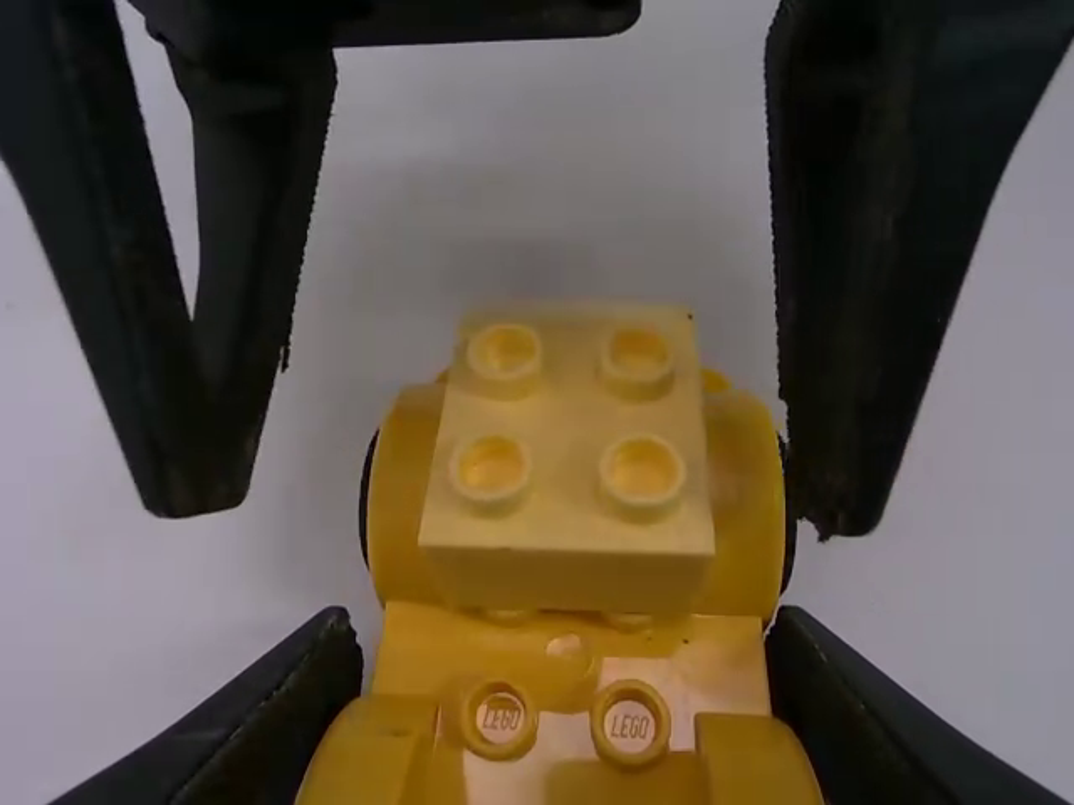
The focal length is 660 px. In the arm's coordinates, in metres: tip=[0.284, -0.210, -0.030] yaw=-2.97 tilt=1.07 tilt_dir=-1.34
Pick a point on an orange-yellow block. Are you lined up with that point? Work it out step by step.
Orange-yellow block: at (411, 656)
Where the gripper would land if it went straight down: (554, 646)
Gap right in the image ≈ -0.018 m
Gap up in the image ≈ -0.004 m
Image right, in the arm's axes = (cos(yaw), sin(yaw)) = (cos(-2.97), sin(-2.97)) = (-0.985, -0.171)
Image up, in the arm's axes = (-sin(yaw), cos(yaw)) = (0.171, -0.985)
Move = gap right × image right + gap up × image up = -0.018 × (-0.985, -0.171) + (-0.004) × (0.171, -0.985) = (0.017, 0.007) m
New position = tip + move = (0.284, -0.210) + (0.017, 0.007) = (0.301, -0.203) m
Distance to move = √(0.017² + 0.007²) = 0.018 m
Lined up (within 0.02 m)? 0.018 < 0.02, so yes
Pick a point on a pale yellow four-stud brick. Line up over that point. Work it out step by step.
Pale yellow four-stud brick: at (569, 405)
Where the gripper would land if it went straight down: (554, 646)
Gap right in the image ≈ 0.005 m
Gap up in the image ≈ 0.022 m
Image right, in the arm's axes = (cos(yaw), sin(yaw)) = (cos(-2.97), sin(-2.97)) = (-0.985, -0.171)
Image up, in the arm's axes = (-sin(yaw), cos(yaw)) = (0.171, -0.985)
Move = gap right × image right + gap up × image up = 0.005 × (-0.985, -0.171) + 0.022 × (0.171, -0.985) = (-0.001, -0.023) m
New position = tip + move = (0.284, -0.210) + (-0.001, -0.023) = (0.283, -0.233) m
Distance to move = √((-0.001)² + (-0.023)²) = 0.023 m
Already lined up (within 0.02 m)? 0.023 ≥ 0.02, so no
